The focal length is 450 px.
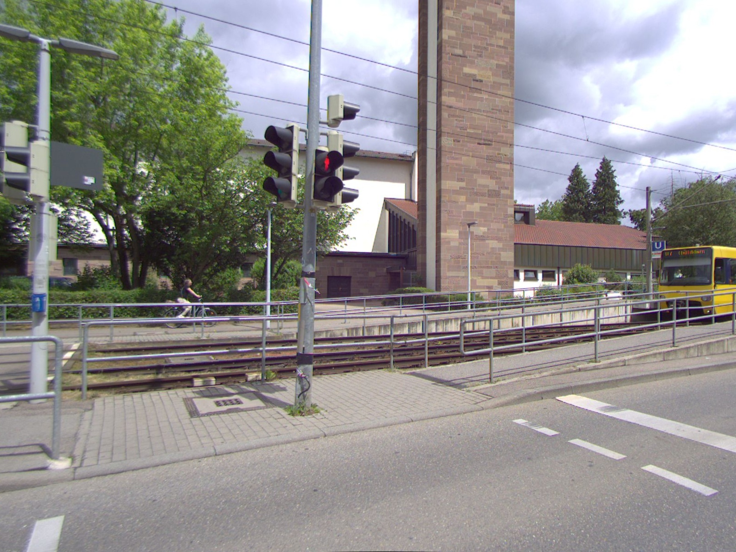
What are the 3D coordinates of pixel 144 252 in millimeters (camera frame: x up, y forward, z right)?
(936, 19227, -9256)

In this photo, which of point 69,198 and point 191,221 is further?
point 191,221

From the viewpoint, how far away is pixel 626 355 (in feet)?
25.4

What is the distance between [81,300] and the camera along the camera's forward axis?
12.9 m

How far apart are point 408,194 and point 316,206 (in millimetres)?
42173

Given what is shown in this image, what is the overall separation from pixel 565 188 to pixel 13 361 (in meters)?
60.6

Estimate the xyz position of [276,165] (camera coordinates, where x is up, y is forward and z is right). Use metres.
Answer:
(1.15, 4.98, -0.99)

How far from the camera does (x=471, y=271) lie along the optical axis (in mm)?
27737

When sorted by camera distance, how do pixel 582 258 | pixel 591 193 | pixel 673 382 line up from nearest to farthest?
pixel 673 382, pixel 582 258, pixel 591 193

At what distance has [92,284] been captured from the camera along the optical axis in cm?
1649

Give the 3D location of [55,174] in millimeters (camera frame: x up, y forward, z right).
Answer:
(1172, 5601, -3732)

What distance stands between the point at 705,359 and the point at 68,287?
19.6 meters

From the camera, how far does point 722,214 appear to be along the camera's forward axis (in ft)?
113

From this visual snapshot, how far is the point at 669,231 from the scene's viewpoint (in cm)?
3660

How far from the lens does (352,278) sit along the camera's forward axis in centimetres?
3832

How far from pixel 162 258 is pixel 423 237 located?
16702 mm

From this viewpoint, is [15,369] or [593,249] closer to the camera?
[15,369]

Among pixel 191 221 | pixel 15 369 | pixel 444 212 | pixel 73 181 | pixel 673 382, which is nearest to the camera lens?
pixel 73 181

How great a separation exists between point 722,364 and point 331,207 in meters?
7.86

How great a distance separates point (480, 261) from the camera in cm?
2791

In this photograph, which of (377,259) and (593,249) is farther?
(377,259)

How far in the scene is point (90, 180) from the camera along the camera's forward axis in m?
5.84

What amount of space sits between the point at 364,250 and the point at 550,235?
15.1 meters
